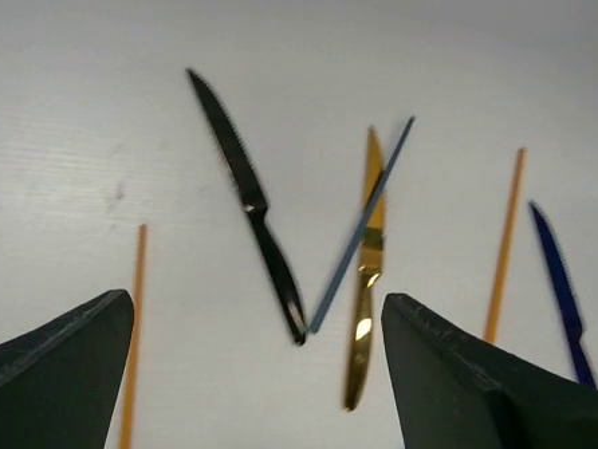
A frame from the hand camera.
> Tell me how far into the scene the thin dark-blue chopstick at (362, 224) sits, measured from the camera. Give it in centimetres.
Around 40.4 centimetres.
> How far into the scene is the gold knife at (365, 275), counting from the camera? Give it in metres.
Around 0.397 metres.
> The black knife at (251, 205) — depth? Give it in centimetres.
Around 37.9 centimetres.
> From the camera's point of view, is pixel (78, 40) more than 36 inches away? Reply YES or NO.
NO.
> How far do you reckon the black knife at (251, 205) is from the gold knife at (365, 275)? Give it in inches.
Around 4.0 inches.
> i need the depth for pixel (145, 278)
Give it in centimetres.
Around 35.2 centimetres.
